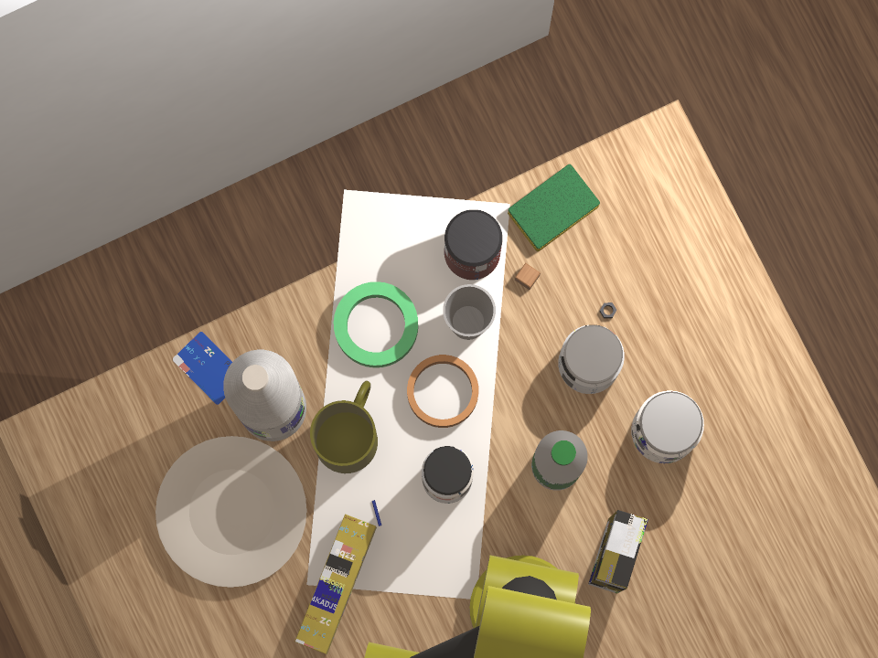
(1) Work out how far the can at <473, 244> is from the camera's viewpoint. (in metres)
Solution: 3.02
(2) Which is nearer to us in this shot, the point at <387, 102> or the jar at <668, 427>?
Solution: jar at <668, 427>
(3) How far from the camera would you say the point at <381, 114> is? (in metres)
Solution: 3.94
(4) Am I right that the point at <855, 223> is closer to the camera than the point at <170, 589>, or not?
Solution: No.
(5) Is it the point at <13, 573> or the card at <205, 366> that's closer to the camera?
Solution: point at <13, 573>
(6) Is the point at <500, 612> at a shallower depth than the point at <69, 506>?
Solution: Yes.
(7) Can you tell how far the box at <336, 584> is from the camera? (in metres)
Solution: 3.02
